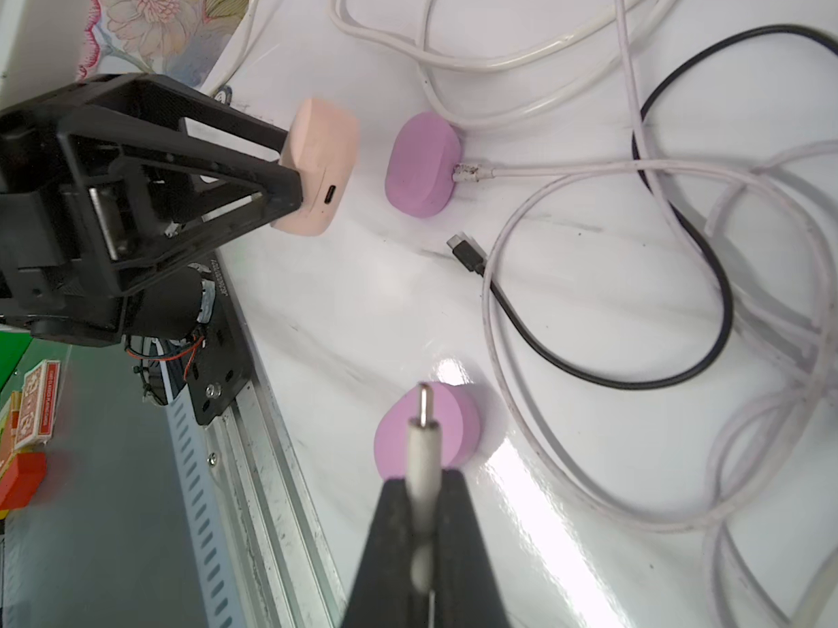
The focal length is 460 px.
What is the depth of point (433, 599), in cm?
7.7
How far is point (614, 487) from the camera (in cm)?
19.4
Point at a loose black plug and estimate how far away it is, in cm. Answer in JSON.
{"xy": [465, 252], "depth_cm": 25.7}
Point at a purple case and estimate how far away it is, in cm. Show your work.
Pixel: (422, 164)
Edges: (390, 156), (454, 172)
Size in pixels = sqrt((454 - 390)**2 + (172 - 156)**2) = 66 px
True size ~ 4.2 cm
Depth = focal length * true size / size in pixels = 460 * 4.2 / 66 = 29.3 cm
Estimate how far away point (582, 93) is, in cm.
24.4
